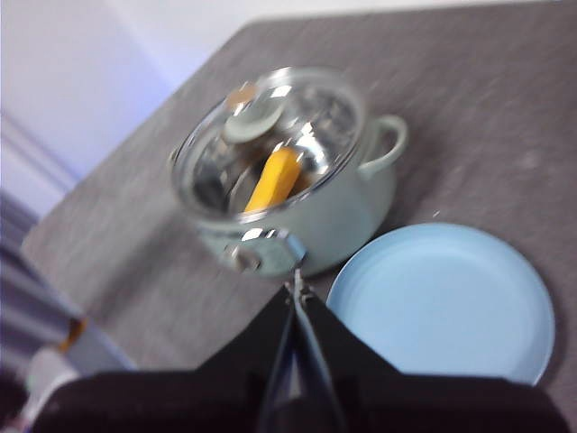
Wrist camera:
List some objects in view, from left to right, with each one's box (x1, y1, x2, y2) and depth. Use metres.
glass pot lid: [172, 68, 366, 221]; 0.502 m
yellow object: [244, 147, 300, 212]; 0.487 m
light blue plate: [327, 224, 554, 384]; 0.407 m

